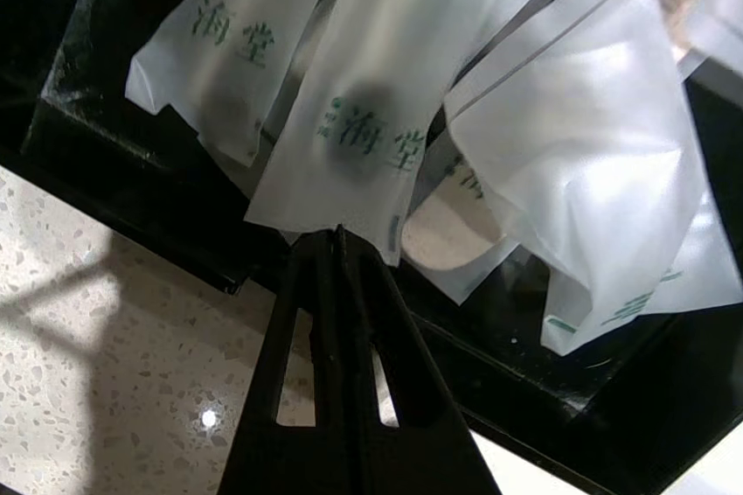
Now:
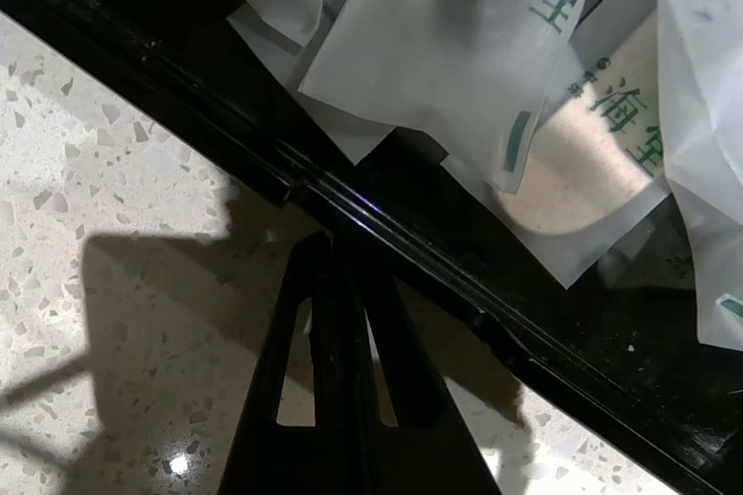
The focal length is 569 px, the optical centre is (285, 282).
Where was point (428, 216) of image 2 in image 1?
hidden
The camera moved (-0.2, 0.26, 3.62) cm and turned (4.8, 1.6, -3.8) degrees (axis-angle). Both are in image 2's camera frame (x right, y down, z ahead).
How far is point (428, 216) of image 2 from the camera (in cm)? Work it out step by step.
Match in image 1: hidden, so can't triangulate
Depth ≈ 13.2 cm
